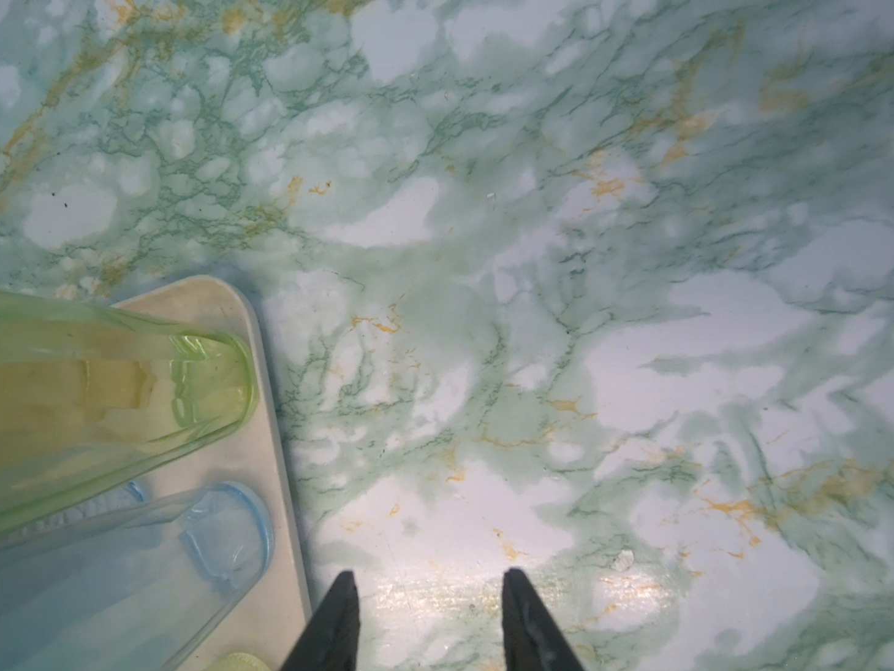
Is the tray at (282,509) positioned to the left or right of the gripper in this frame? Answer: Left
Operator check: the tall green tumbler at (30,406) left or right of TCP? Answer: Left
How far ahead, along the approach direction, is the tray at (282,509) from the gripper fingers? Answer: 0.105 meters
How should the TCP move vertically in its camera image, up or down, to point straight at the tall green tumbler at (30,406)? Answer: Up
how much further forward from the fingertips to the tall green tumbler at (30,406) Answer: 0.039 meters
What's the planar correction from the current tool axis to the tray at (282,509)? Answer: Left: 0.075 meters; down: 0.082 meters
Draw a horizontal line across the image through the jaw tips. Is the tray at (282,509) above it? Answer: Yes
